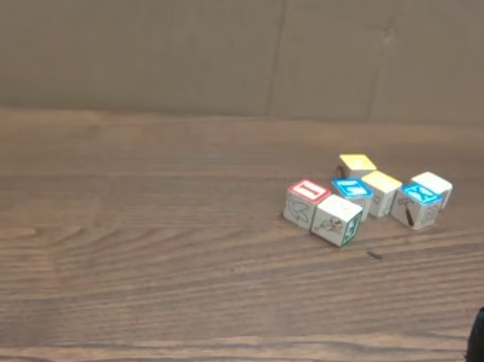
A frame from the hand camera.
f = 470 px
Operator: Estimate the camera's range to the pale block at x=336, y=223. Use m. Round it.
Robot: 0.39 m
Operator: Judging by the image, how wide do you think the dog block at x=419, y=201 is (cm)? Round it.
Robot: 4 cm
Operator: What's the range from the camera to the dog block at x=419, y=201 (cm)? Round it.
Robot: 42 cm
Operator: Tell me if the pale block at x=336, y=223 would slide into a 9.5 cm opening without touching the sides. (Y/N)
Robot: Y
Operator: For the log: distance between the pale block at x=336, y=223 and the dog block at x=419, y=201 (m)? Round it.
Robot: 0.09 m
